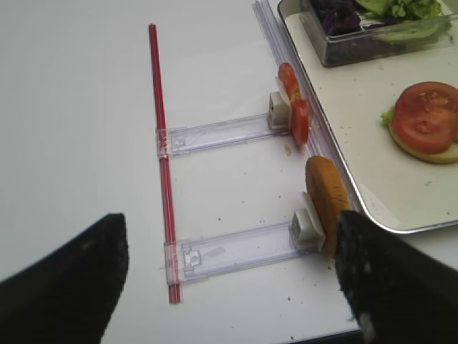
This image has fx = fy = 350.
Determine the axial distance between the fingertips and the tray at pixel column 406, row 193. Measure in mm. That'd be 195 millimetres.
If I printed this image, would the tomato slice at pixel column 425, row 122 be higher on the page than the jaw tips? Yes.
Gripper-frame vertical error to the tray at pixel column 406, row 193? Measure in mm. The gripper's vertical error to the tray at pixel column 406, row 193, expressed in its own frame, is 86 millimetres down.
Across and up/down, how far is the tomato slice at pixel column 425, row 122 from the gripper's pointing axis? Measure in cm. It's 19.0 centimetres to the right and 2.4 centimetres down in the gripper's frame.
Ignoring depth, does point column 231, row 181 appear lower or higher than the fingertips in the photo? Point column 231, row 181 is higher in the photo.
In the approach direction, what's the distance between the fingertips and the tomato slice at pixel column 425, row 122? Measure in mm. 224 millimetres.
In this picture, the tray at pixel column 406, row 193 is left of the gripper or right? Confirmed: right.
